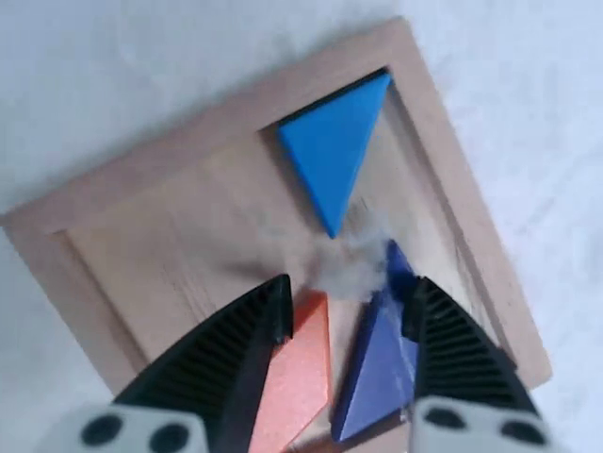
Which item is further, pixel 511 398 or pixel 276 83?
pixel 276 83

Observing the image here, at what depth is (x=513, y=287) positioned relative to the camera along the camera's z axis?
0.438ft

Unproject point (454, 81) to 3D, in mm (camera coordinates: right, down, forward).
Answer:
(42, -42, 125)

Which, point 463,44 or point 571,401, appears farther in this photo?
point 571,401

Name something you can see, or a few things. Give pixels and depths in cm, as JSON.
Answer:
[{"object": "wooden tray", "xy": [142, 172], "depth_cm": 11.5}, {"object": "blue triangle", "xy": [332, 156], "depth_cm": 11.6}]

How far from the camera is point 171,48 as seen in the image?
11.4 cm

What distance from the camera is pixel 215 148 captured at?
0.379 feet

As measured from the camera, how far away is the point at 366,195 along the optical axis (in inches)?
4.97

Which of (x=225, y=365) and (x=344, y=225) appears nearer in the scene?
(x=225, y=365)

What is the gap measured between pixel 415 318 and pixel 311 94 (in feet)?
0.215

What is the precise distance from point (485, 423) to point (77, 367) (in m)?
0.113

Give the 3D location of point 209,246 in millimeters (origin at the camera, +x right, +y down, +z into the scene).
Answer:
(-30, 6, 124)

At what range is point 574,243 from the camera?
140 mm

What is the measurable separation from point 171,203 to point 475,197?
0.088 m

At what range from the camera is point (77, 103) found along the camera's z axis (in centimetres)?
11.3

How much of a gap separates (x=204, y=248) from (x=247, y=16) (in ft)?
0.213

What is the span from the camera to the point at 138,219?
0.120m

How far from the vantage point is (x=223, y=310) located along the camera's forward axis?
0.109 m
